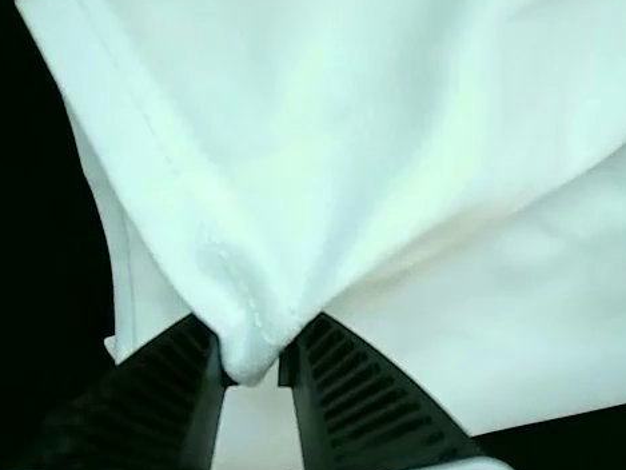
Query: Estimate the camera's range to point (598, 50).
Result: 14.5 centimetres
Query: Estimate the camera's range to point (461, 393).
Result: 16.8 centimetres
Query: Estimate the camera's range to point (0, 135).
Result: 16.0 centimetres
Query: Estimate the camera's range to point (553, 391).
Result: 17.0 centimetres
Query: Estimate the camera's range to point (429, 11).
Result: 14.2 centimetres
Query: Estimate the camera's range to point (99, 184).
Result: 16.4 centimetres
